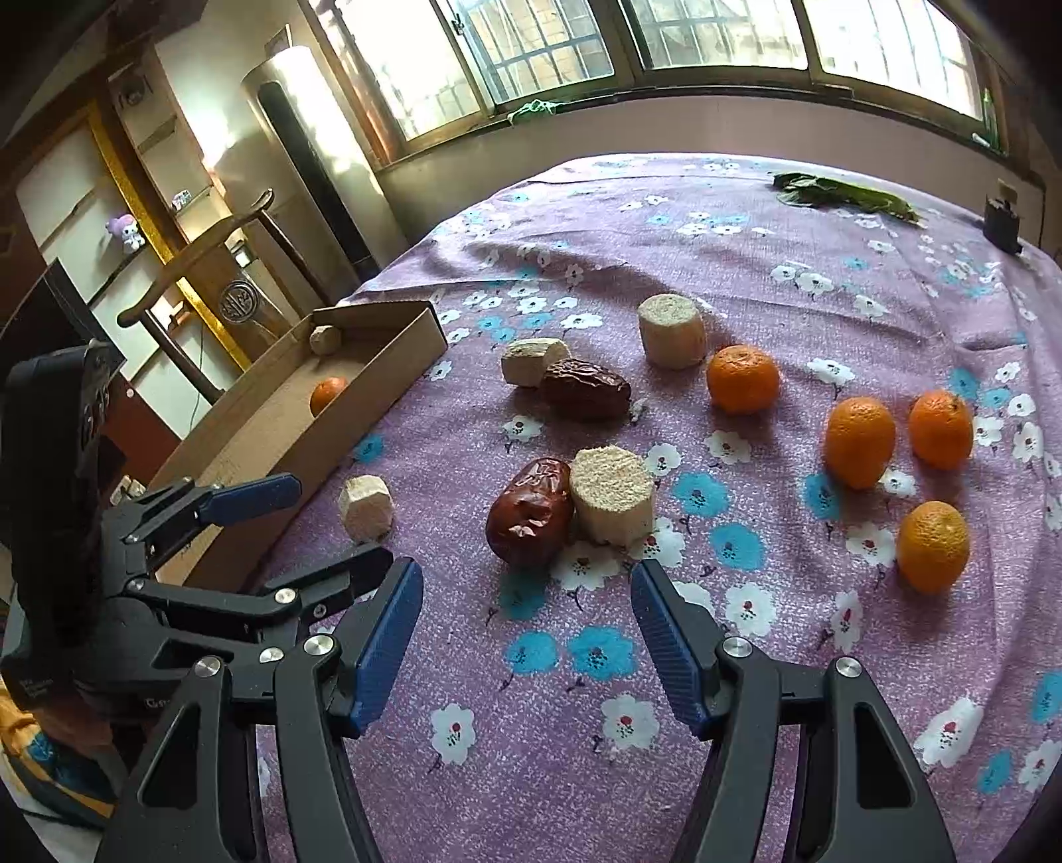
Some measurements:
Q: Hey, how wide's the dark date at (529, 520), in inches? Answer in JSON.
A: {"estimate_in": 1.2}
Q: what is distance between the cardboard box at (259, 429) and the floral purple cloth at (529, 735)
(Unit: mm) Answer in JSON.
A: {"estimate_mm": 339}
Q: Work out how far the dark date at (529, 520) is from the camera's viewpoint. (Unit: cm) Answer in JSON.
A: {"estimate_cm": 14.6}
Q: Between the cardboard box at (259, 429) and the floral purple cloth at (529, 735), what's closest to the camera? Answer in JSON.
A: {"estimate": "floral purple cloth"}
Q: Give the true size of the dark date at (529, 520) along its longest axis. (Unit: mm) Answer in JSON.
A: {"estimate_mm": 42}
